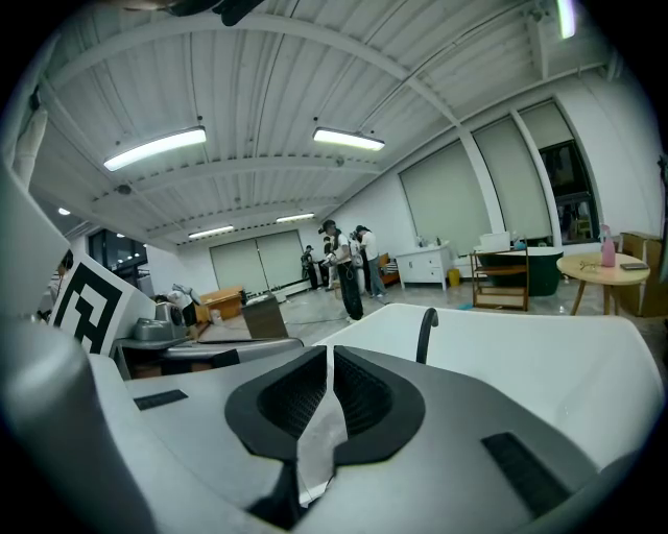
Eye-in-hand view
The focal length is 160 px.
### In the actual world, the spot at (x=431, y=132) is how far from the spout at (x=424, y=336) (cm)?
337.1 cm

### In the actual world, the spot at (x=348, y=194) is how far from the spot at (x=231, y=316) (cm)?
516.0 cm

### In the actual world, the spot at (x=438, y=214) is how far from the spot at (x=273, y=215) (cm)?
439.2 cm

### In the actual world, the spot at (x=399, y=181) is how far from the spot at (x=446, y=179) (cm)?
103.9 cm

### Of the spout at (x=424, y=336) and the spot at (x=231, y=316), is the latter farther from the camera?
Yep

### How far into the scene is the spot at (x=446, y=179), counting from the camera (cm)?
232.4 cm

